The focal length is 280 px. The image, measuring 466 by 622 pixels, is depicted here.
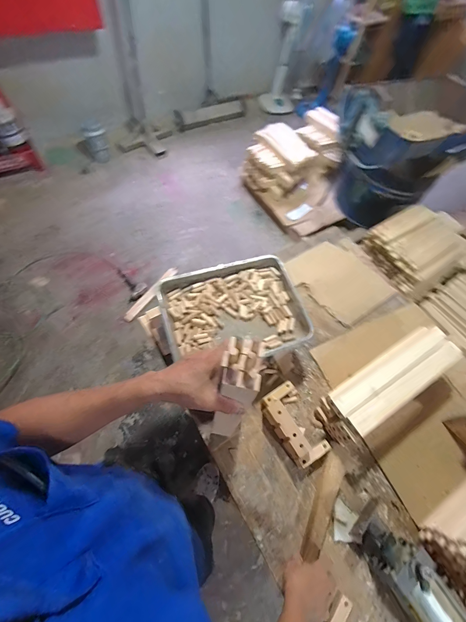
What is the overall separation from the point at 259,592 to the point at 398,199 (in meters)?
2.247

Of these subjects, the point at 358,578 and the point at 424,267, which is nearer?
the point at 358,578

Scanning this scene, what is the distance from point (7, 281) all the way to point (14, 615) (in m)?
1.886

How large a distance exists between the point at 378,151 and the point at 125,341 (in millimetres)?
1760

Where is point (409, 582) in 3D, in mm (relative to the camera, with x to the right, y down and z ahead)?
(363, 557, 584)

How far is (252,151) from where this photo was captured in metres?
1.992

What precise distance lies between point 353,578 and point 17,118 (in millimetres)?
2637

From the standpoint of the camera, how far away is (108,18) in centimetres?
160.6

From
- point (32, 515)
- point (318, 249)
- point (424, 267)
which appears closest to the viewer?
point (32, 515)

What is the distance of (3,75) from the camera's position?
1.588 metres

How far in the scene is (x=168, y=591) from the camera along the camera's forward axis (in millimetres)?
291

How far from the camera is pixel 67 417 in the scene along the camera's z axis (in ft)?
1.278

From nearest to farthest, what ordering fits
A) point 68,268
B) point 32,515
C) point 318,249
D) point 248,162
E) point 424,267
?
1. point 32,515
2. point 318,249
3. point 424,267
4. point 68,268
5. point 248,162

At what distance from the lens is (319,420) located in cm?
79.0

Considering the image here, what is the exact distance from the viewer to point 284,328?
81.8 centimetres

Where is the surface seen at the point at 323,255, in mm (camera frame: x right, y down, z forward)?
(334, -203, 1049)

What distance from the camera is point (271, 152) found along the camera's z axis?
2.047 m

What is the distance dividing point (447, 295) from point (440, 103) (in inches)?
51.19

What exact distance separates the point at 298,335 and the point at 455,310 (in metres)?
1.346

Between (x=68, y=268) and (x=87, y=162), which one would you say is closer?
(x=68, y=268)

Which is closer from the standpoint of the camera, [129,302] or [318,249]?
[318,249]

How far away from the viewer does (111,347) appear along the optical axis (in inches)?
62.74

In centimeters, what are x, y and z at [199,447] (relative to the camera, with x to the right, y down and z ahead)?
(-16.0, 64.0, 133.6)
